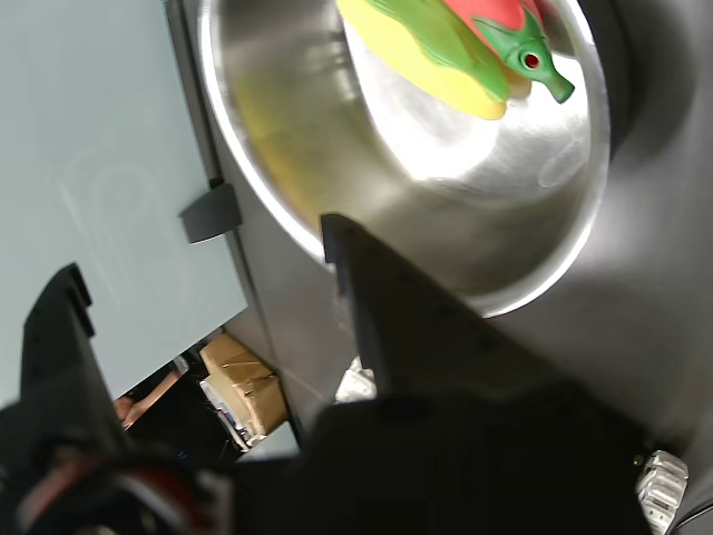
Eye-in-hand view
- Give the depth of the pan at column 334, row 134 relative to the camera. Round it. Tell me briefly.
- The camera is 0.29 m from the pan at column 334, row 134.
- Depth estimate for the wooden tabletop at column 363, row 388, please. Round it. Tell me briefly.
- This image doesn't seem to have a wooden tabletop in it.
